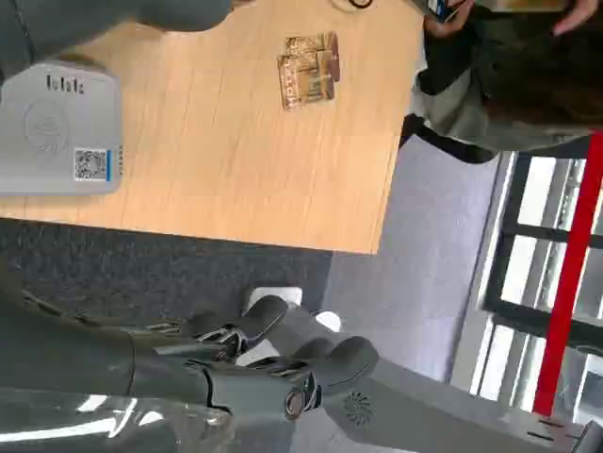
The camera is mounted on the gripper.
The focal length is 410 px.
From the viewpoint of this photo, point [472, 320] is 3394 millimetres away.
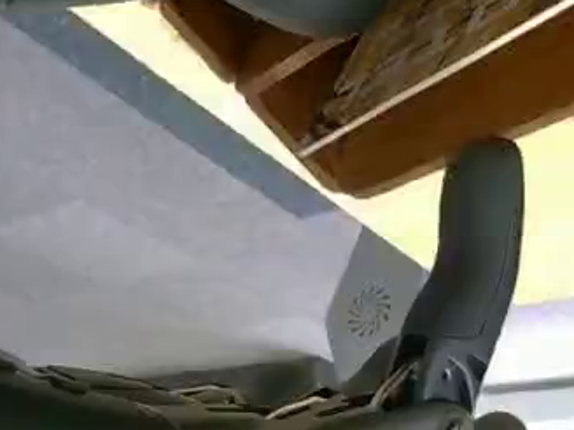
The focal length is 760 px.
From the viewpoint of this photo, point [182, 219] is 2287 millimetres away.
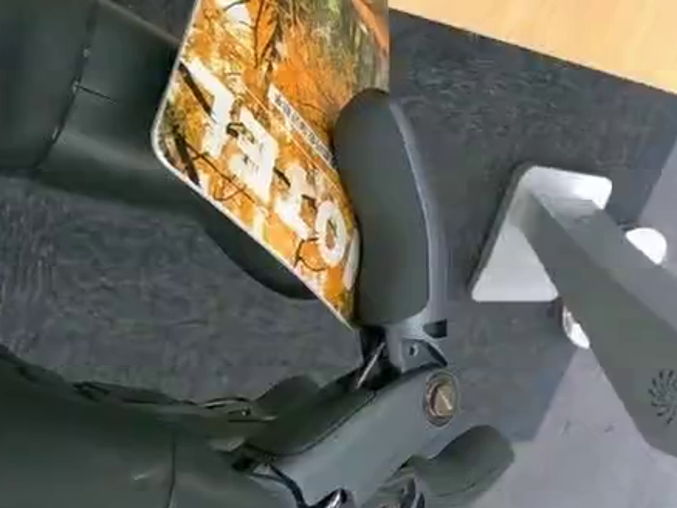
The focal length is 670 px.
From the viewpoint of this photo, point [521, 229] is 1443 millimetres away.
